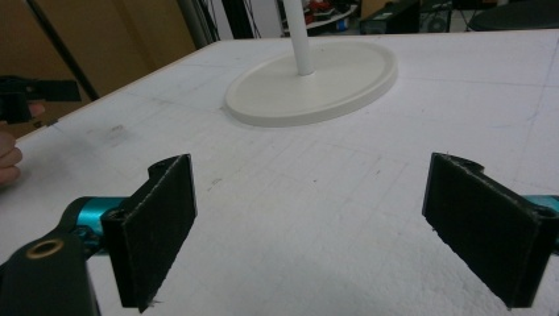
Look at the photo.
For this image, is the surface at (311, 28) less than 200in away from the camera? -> yes
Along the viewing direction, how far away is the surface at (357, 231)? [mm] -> around 164mm
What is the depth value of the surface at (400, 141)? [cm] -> around 21.9cm
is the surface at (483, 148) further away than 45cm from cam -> no
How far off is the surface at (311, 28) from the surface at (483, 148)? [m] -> around 2.886m
